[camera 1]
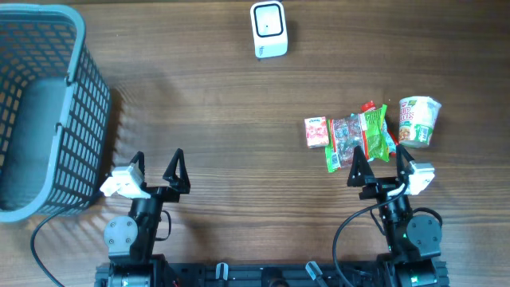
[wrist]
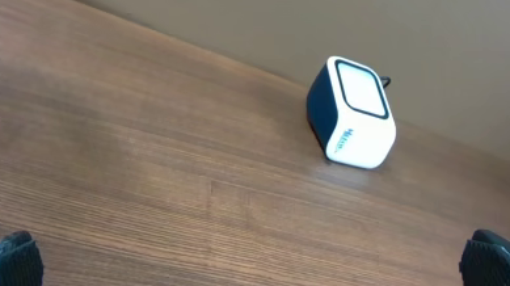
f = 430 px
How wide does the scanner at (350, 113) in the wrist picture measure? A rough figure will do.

105 millimetres

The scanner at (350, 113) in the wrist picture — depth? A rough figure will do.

500 millimetres

